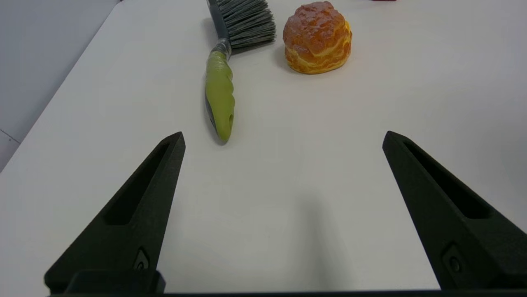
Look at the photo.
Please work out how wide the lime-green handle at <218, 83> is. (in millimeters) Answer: approximately 24 millimeters
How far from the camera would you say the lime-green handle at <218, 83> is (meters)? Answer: approximately 0.255 meters
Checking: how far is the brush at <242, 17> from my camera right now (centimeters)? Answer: approximately 32.4 centimeters
